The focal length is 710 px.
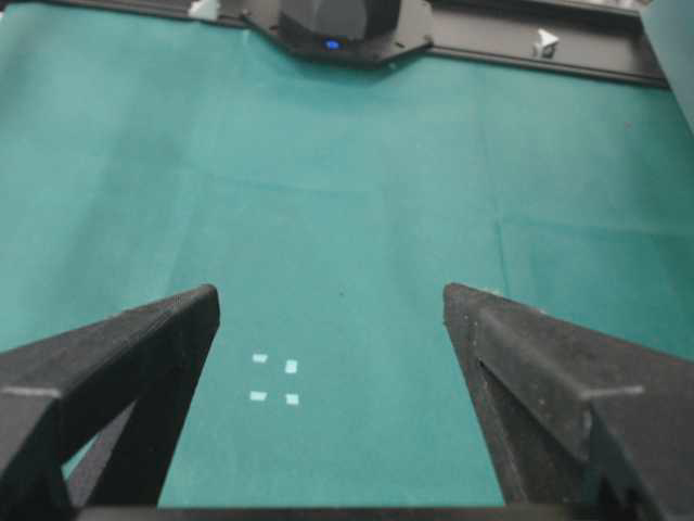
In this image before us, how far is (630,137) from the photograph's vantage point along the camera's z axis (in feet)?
2.22

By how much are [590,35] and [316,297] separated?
0.53 m

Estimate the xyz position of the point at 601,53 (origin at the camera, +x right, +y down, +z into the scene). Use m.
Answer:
(0.287, -0.240, 0.776)

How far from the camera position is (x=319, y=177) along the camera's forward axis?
574 millimetres

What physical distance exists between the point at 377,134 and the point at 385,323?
0.21m

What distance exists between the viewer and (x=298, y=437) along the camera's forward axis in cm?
40.8

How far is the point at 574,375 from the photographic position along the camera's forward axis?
0.09 meters

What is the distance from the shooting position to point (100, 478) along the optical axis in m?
0.12

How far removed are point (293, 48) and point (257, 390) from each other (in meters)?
0.38

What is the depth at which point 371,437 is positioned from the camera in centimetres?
41.6

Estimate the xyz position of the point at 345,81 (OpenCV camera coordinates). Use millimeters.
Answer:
(3, -180, 674)

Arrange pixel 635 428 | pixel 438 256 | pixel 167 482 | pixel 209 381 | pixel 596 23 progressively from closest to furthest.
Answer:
pixel 635 428, pixel 167 482, pixel 209 381, pixel 438 256, pixel 596 23

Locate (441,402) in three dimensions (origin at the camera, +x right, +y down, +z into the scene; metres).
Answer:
(0.063, 0.083, 0.442)

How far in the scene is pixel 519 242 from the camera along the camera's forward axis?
21.84 inches

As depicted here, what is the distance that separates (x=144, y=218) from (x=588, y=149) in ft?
1.33

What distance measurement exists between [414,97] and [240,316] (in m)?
0.32

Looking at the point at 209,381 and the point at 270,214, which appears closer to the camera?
the point at 209,381

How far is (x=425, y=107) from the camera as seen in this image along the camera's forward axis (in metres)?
0.66

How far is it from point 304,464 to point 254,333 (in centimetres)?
9.6

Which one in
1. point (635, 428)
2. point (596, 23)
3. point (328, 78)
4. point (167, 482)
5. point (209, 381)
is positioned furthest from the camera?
point (596, 23)

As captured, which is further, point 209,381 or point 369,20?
point 369,20

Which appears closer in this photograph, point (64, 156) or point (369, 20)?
point (64, 156)

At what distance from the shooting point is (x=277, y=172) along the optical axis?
1.870ft
